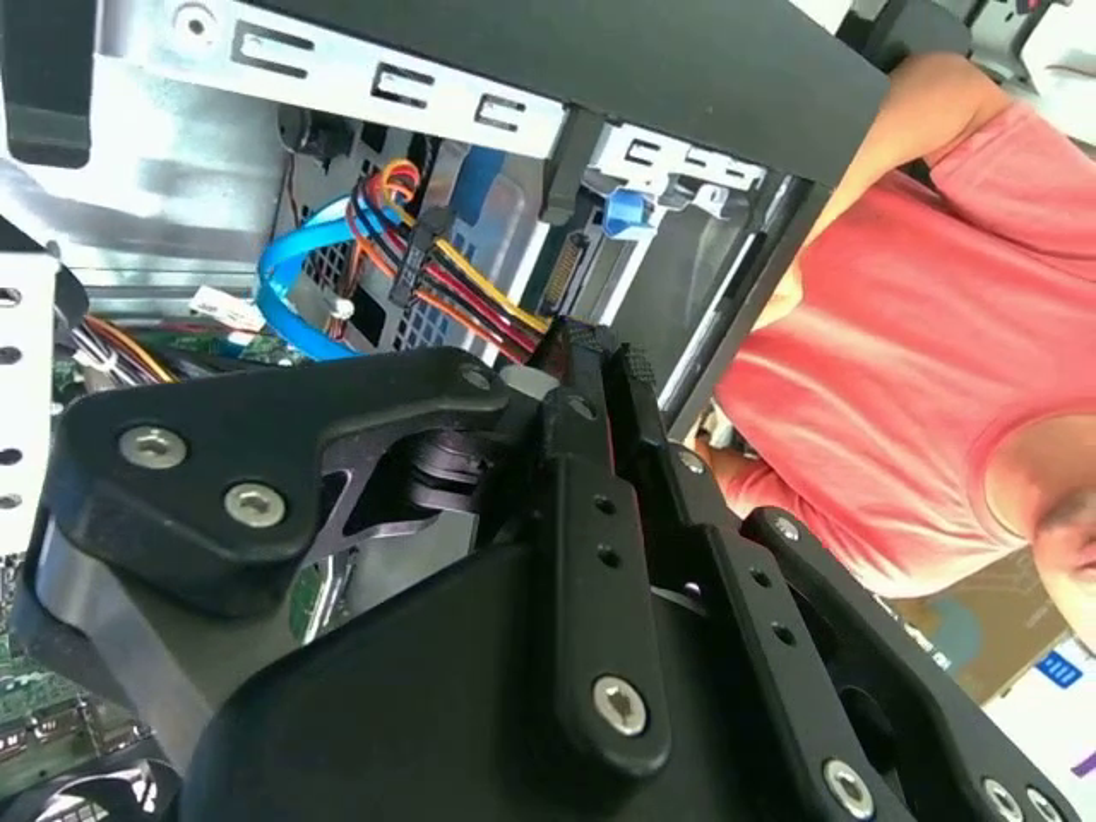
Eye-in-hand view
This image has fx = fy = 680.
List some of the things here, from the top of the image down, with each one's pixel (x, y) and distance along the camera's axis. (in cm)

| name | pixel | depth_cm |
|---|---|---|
| blue flat cable | [327, 228] | 18.5 |
| green circuit board | [264, 348] | 26.0 |
| cardboard box | [992, 625] | 279.0 |

